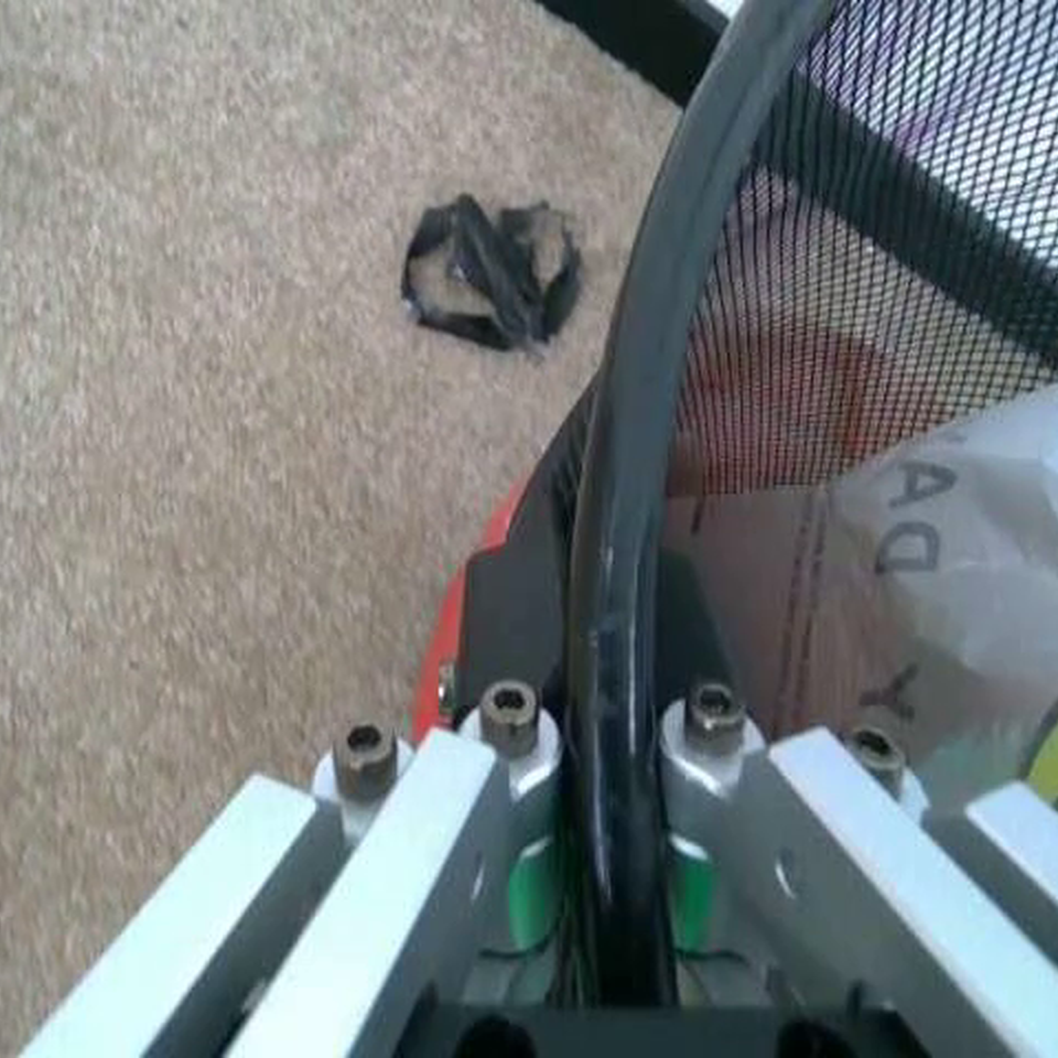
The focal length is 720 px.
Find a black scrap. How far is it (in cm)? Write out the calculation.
Location: (492, 258)
Opposite edges: (403, 263), (578, 283)
Apparent size = √((578 - 403)² + (283 - 263)²) = 176 px
Actual size ≈ 9.7 cm
Depth = focal length · actual size / apparent size = 720 · 9.7 / 176 = 39.7 cm
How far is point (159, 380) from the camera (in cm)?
30.3
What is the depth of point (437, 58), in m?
0.388
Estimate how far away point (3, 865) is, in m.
0.252
